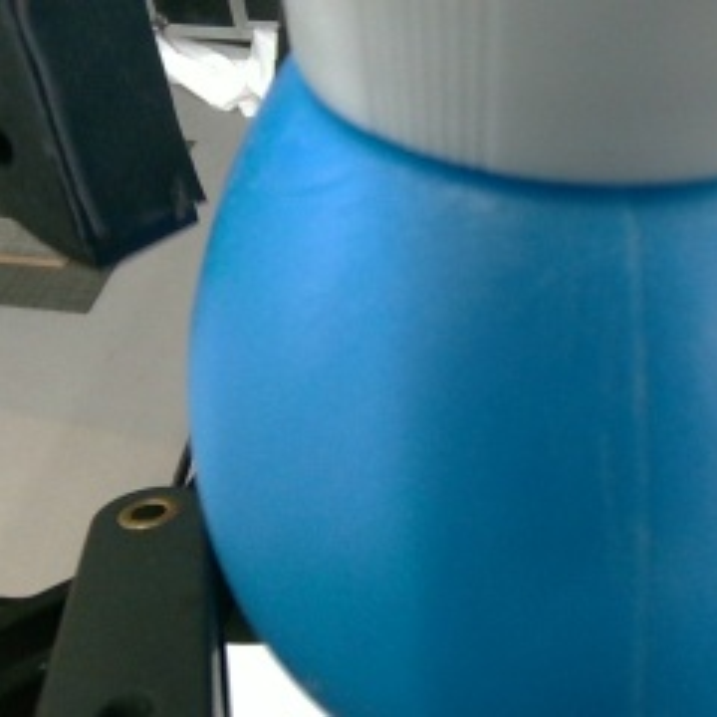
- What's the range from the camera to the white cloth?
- 176.9 cm.
